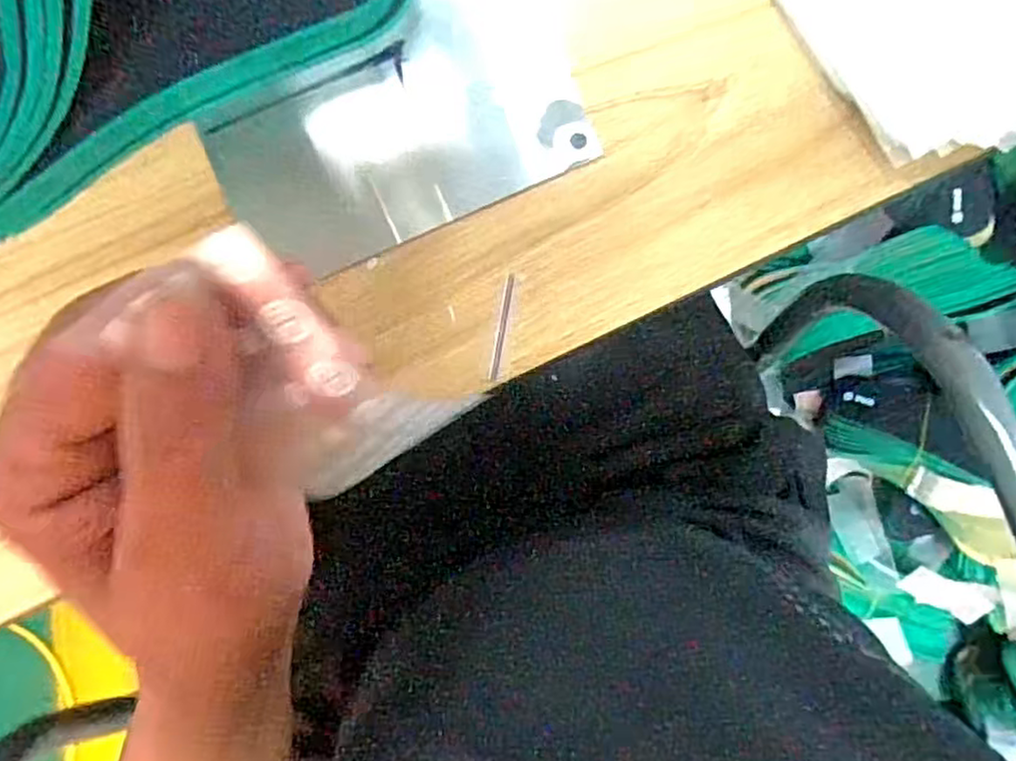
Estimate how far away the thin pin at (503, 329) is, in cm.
26.2
